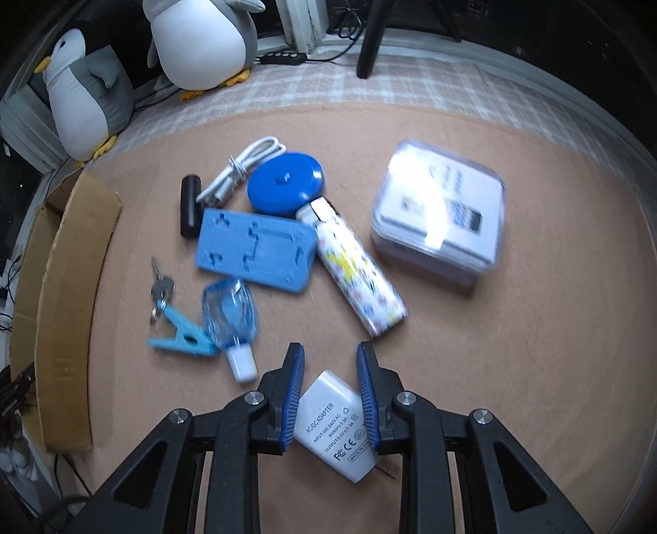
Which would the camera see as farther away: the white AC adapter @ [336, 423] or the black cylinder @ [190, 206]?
The black cylinder
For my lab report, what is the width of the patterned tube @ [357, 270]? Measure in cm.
2.3cm
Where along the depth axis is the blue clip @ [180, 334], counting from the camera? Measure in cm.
13.0cm
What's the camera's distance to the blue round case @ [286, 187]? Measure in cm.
14.7cm
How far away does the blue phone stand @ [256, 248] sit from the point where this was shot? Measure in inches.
5.5in
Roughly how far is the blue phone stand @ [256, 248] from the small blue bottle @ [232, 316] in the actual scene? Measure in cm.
4.1cm
